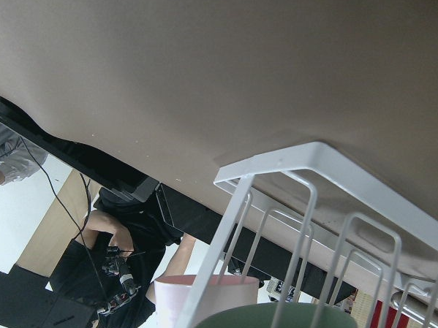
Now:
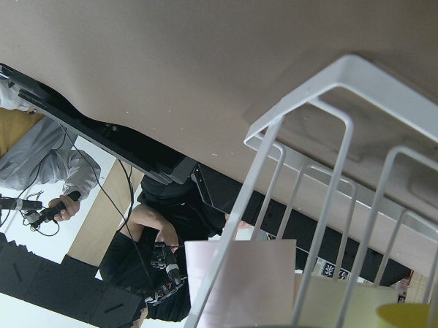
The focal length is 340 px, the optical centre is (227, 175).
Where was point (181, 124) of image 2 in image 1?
[149, 154]
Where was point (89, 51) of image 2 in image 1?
[61, 85]
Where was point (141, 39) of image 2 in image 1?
[118, 87]
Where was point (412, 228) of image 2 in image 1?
[360, 265]
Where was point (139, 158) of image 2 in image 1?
[101, 176]
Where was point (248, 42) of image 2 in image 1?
[222, 111]
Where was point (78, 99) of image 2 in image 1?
[41, 118]
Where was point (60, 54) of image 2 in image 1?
[28, 81]
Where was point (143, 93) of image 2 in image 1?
[113, 125]
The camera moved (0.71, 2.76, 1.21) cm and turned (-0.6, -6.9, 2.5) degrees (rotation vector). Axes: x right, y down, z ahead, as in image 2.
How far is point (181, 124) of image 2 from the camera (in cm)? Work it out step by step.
Same point in image 1: (149, 154)
Lens distortion: small
Corrected for the turn = (149, 154) rotated by (0.6, 6.9, -2.5) degrees = (190, 153)
Shift in y = 153 - 124 = 29 px
Pixels from centre = 153 - 175 = -22 px
Depth = (focal length · move down - pixels from centre · move ahead) / shift = (340 · 2.76 - (-22) · 1.21) / 29 = (938.4 - (-26.62)) / 29 = 965.02 / 29 = 33.3 cm
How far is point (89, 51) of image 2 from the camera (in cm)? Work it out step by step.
Same point in image 1: (61, 85)
Lens distortion: small
Corrected for the turn = (61, 85) rotated by (0.6, 6.9, -2.5) degrees = (105, 92)
Shift in y = 92 - 51 = 41 px
Pixels from centre = 92 - 175 = -83 px
Depth = (focal length · move down - pixels from centre · move ahead) / shift = (340 · 2.76 - (-83) · 1.21) / 41 = (938.4 - (-100.43)) / 41 = 1038.83 / 41 = 25.3 cm
